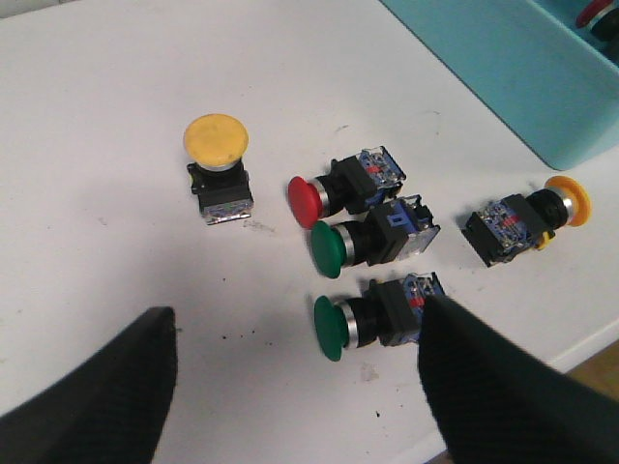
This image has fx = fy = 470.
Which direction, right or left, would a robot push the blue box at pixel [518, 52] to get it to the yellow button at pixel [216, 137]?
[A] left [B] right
[A]
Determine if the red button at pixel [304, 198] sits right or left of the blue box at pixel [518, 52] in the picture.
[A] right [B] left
[B]
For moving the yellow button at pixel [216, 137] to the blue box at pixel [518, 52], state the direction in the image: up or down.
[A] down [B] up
[B]
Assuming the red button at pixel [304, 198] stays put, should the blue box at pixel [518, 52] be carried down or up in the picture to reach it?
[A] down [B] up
[A]
